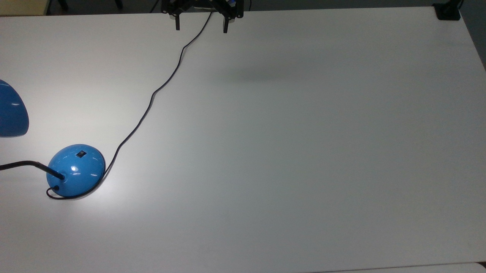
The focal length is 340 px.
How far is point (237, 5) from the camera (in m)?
0.608
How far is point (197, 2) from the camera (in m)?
0.598
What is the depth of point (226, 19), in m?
0.641
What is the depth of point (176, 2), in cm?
61.7
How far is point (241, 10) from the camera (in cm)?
61.9
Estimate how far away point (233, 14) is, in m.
0.634
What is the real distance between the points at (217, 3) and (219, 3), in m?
0.003
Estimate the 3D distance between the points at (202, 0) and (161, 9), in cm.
7.6
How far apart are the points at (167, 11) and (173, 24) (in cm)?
3.7
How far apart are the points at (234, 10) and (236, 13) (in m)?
0.011
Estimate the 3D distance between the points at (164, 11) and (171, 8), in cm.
1.3
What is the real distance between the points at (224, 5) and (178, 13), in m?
0.085
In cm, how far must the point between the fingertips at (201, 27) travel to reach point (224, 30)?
4.6
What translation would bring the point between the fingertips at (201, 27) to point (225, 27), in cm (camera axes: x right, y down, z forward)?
4.9, 0.4, -1.1
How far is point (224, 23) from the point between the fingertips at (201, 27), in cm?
5.0
